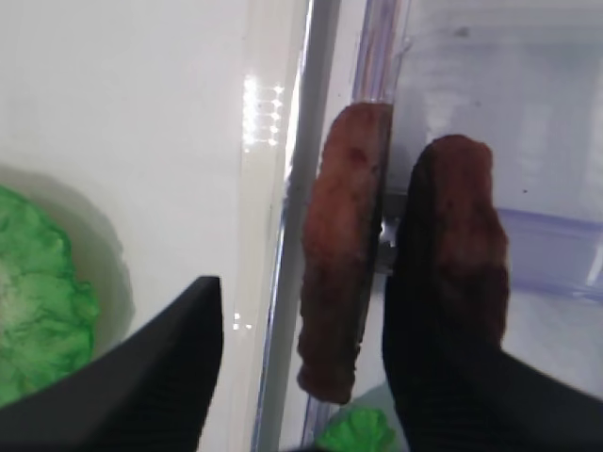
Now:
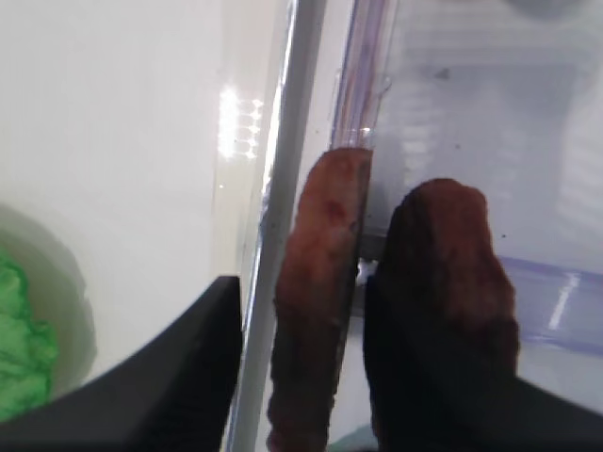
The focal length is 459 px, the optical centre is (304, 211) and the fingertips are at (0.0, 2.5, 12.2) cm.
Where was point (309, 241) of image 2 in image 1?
[333, 184]
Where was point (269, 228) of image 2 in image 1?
[294, 189]
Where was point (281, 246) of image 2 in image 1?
[305, 206]
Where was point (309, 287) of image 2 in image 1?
[333, 225]
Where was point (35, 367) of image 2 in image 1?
[78, 323]
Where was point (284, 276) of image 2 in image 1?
[310, 216]
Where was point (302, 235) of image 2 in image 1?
[327, 179]
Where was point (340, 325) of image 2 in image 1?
[364, 259]
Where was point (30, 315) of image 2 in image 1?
[73, 275]
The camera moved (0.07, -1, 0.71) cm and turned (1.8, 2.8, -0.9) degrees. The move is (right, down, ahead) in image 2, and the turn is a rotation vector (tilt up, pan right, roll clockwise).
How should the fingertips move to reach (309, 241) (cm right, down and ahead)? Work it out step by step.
Same point in image 1: (333, 184)
Lens distortion: small
Without the rotation = (333, 184) rotated by (-1.8, -2.8, 0.9) degrees = (311, 199)
Disparity in y = 199 - 241 = -42 px
Pixels from centre = 199 - 211 = -12 px
Depth = (focal length · move down - pixels from centre · move ahead) / disparity = (459 · (-1) - (-12) · 0.71) / (-42) = (-459 - (-8.52)) / (-42) = -450.48 / (-42) = 10.7 cm
Right of the camera = (x - centre x) · depth / focal length = (309 - 304) · 10.7 / 459 = 0.1 cm
Down from the camera = (y - centre y) · depth / focal length = (241 - 211) · 10.7 / 459 = 0.7 cm
Offset = (right, down, depth) - fingertips = (0.1, 0.7, 10.7) - (0.0, 2.5, 12.2) = (0.1, -1.8, -1.5) cm
Between the fingers? no
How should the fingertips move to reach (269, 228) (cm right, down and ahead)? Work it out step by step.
Same point in image 1: (294, 189)
Lens distortion: small
Without the rotation = (294, 189) rotated by (-1.8, -2.8, 0.9) degrees = (272, 203)
Disparity in y = 203 - 228 = -25 px
Pixels from centre = 203 - 211 = -8 px
Depth = (focal length · move down - pixels from centre · move ahead) / disparity = (459 · (-1) - (-8) · 0.71) / (-25) = (-459 - (-5.68)) / (-25) = -453.32 / (-25) = 18.1 cm
Right of the camera = (x - centre x) · depth / focal length = (269 - 304) · 18.1 / 459 = -1.4 cm
Down from the camera = (y - centre y) · depth / focal length = (228 - 211) · 18.1 / 459 = 0.7 cm
Offset = (right, down, depth) - fingertips = (-1.4, 0.7, 18.1) - (0.0, 2.5, 12.2) = (-1.4, -1.8, 5.9) cm
Between the fingers? no
